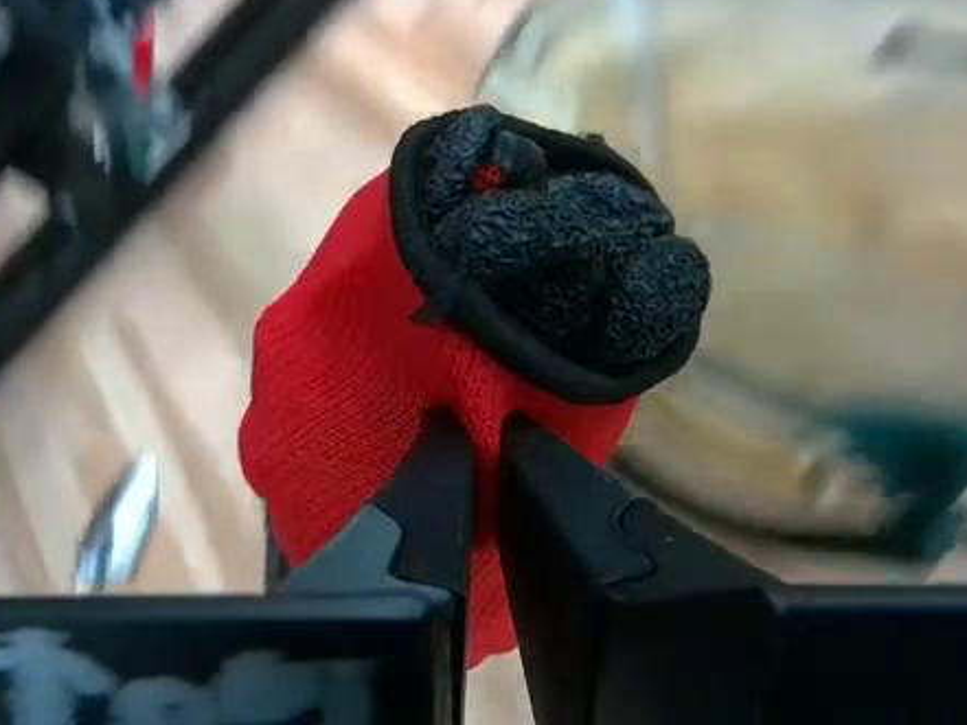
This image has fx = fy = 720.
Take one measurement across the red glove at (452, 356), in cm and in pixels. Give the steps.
Real size ≈ 5.9 cm
Edges: (306, 268), (610, 452)
Size in the image = √((610 - 306)² + (452 - 268)²) = 355 px
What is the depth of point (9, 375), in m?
0.522
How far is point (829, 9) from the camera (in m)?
0.205
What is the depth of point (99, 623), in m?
0.034
